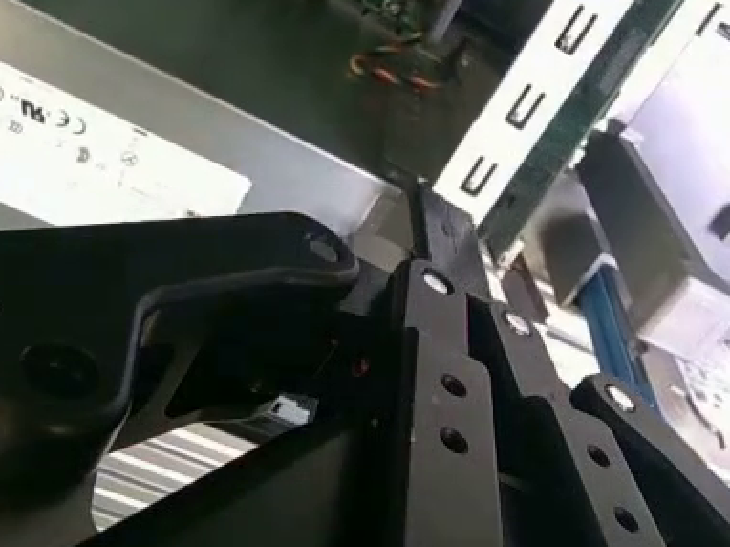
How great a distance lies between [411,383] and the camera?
89mm

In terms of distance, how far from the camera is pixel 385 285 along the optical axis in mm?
122

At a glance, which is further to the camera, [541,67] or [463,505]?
[541,67]

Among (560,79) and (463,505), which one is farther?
(560,79)

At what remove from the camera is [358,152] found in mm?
223

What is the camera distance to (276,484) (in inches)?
3.01

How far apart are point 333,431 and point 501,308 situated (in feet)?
0.155

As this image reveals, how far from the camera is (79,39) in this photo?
19.9 cm

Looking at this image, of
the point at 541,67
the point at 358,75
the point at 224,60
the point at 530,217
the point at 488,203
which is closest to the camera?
the point at 541,67

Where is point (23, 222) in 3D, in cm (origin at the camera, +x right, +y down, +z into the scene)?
(-10.3, -1.5, 23.2)

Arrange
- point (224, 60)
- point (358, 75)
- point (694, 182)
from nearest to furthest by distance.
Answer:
1. point (224, 60)
2. point (358, 75)
3. point (694, 182)

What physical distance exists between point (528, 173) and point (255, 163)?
0.140 metres

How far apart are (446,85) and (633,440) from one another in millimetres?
192

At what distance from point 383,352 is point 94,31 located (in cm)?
14.5

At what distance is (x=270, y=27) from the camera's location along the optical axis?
10.73 inches

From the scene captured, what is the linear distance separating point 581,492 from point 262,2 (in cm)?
25.1

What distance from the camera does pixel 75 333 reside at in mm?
76

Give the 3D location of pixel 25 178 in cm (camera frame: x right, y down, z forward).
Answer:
(-9.8, -2.8, 22.3)

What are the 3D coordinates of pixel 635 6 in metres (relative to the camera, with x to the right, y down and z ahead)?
(0.103, -0.102, 0.280)

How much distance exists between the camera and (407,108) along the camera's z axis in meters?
0.267

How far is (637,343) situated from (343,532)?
0.281 metres

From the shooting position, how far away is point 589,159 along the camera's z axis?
14.51 inches

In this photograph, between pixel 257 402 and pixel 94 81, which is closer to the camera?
pixel 257 402
